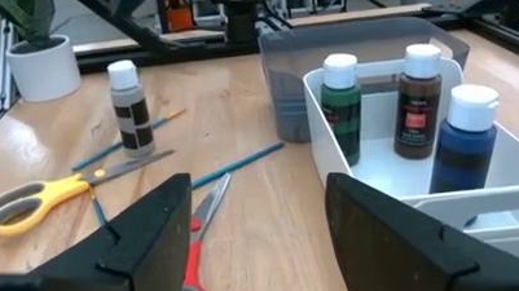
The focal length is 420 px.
(1) In this wrist-cam shot, is the yellow scissors @ (17, 210) on the left or the right side of the fingers?
Solution: Left.
(2) The yellow scissors @ (17, 210): how far in front of the fingers, along the direction the hand points in cm?
Solution: 23.2 cm.
(3) I want to know how far the white cap @ (475, 100) is from the camera. [cm]
Solution: 26.5 cm.
(4) Check whether the white cap @ (475, 100) lies right of the TCP. (yes/no)
Solution: Yes.
